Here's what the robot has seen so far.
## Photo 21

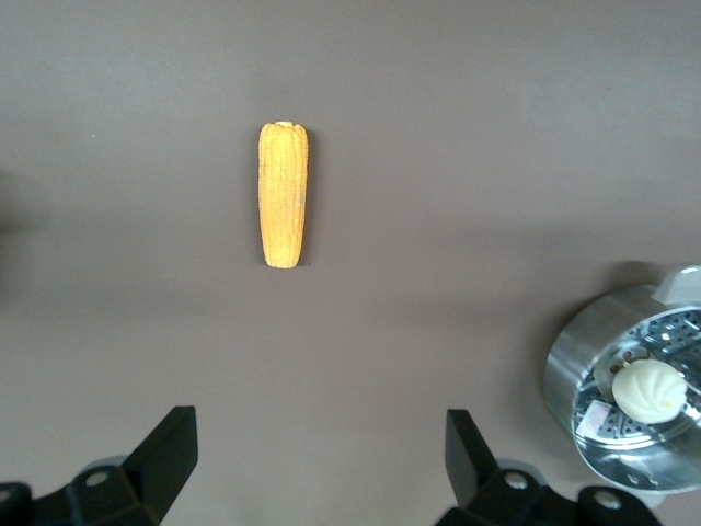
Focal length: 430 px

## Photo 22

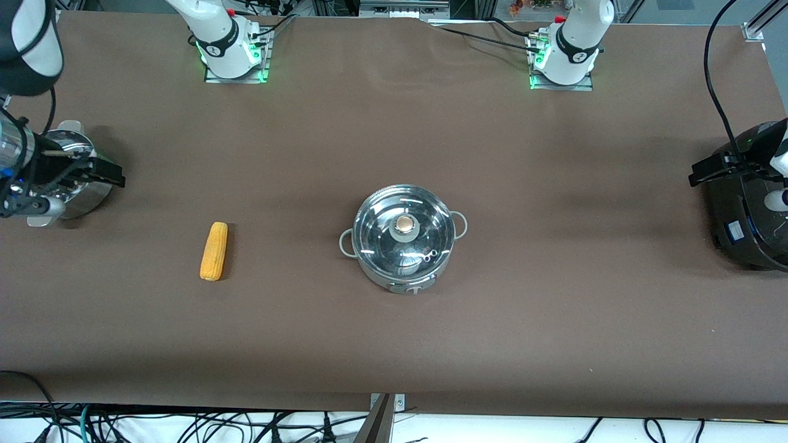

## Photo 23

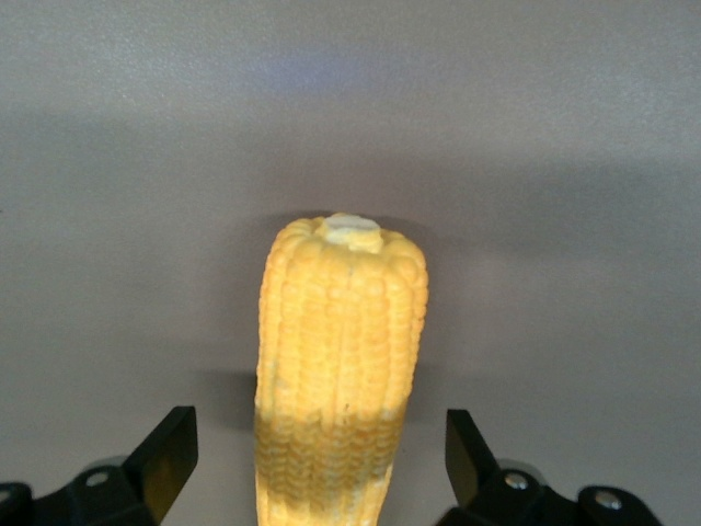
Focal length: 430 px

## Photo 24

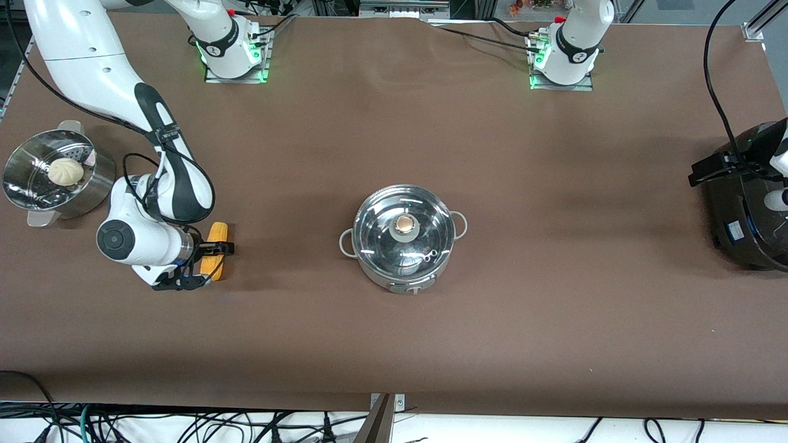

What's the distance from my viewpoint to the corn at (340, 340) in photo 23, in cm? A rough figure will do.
12 cm

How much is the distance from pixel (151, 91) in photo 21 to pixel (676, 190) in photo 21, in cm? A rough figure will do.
59 cm

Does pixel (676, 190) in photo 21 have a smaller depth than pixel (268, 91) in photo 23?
no

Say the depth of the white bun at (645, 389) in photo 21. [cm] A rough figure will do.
51 cm

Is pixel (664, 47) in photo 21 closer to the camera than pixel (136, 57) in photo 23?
no

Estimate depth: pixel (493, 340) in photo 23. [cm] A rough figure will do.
16 cm

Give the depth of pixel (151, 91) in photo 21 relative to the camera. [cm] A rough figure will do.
45 cm

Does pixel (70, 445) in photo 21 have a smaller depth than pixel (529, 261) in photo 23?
no

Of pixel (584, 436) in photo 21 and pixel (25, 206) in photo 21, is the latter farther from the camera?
no

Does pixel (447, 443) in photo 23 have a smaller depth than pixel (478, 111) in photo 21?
yes

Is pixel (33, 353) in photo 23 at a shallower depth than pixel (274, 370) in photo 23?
no

